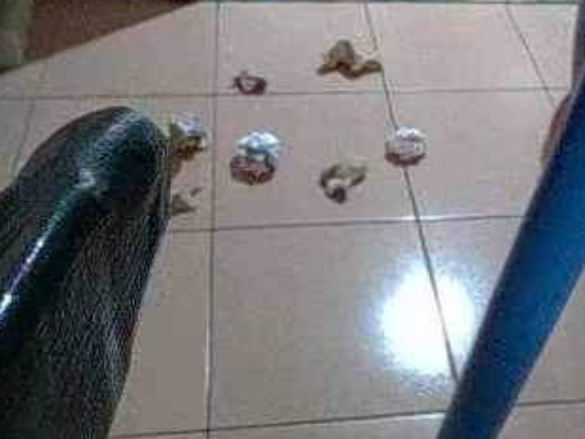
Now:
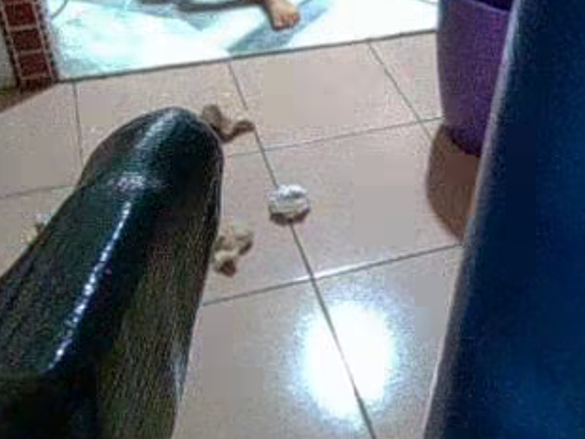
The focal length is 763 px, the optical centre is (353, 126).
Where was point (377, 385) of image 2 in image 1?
[465, 330]
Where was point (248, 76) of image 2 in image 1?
[383, 19]
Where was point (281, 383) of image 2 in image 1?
[373, 309]
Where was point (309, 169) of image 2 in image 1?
[429, 117]
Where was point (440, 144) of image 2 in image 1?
[563, 113]
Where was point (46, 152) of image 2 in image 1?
[185, 61]
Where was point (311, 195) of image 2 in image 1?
[428, 142]
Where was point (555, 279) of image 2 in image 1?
moved
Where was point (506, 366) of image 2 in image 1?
moved
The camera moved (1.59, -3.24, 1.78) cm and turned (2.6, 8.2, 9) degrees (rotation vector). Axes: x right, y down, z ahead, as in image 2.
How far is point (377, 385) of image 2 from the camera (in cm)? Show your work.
In image 1: (465, 330)
Lens distortion: small
With the camera's turn undone = (465, 330) rotated by (-2.6, -8.2, -9) degrees = (389, 353)
Shift in y = 353 - 385 = -32 px
Pixels from centre = 353 - 126 = 227 px
Depth = (focal length * move down - pixels from centre * move ahead) / shift = (763 * (-3.24) - 227 * 1.78) / (-32) = (-2472.12 - 404.06) / (-32) = -2876.18 / (-32) = 89.9 cm
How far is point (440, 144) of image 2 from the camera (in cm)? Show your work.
In image 1: (563, 113)
Lens distortion: small
With the camera's turn undone = (563, 113) rotated by (-2.6, -8.2, -9) degrees = (448, 124)
Shift in y = 124 - 144 = -20 px
Pixels from centre = 124 - 126 = -2 px
Depth = (focal length * move down - pixels from centre * move ahead) / shift = (763 * (-3.24) - (-2) * 1.78) / (-20) = (-2472.12 - (-3.56)) / (-20) = -2468.56 / (-20) = 123.4 cm
